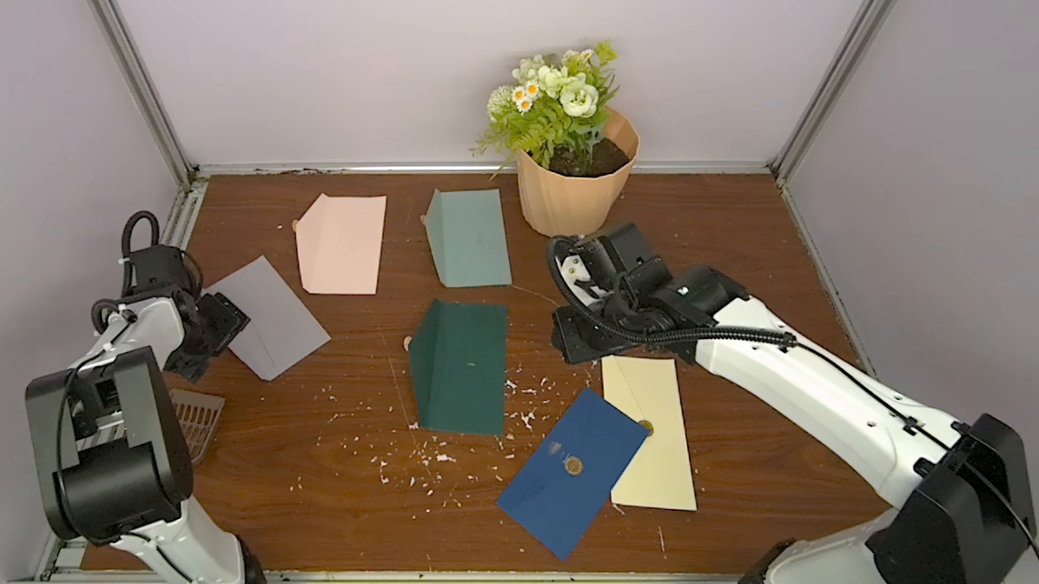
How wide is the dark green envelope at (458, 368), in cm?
14.8
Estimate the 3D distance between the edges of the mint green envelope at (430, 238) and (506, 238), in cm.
13.8
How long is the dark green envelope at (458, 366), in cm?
21.5
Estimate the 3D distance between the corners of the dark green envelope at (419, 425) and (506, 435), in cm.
12.7
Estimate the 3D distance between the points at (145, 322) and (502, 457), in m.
0.512
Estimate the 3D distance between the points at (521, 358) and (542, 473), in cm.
17.6
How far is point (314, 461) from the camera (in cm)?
88.2
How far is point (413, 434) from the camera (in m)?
0.902
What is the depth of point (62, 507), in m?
0.463
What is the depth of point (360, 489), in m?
0.859
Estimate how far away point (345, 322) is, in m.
1.028
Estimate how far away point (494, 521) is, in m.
0.827
